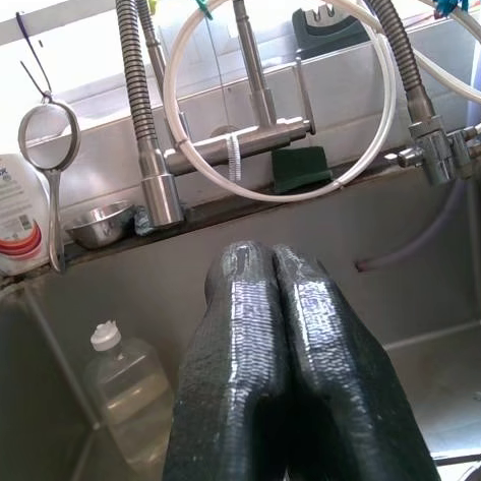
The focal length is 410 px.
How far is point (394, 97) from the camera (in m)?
0.46
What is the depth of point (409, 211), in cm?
46.1
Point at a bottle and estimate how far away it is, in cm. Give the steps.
Position in the image: (126, 376)
Edges: (102, 413), (169, 384)
Size in pixels = √((169 - 102)² + (413 - 384)²) = 73 px
True size ≈ 7.7 cm
Distance from the camera = focal length · true size / size in pixels = 410 · 7.7 / 73 = 43.2 cm
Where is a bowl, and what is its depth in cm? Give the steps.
Position in the image: (104, 226)
Edges: (71, 237), (134, 216)
Size in pixels = √((134 - 71)² + (237 - 216)²) = 66 px
True size ≈ 7.5 cm
Distance from the camera = focal length · true size / size in pixels = 410 · 7.5 / 66 = 46.6 cm
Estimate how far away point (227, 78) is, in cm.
49.2
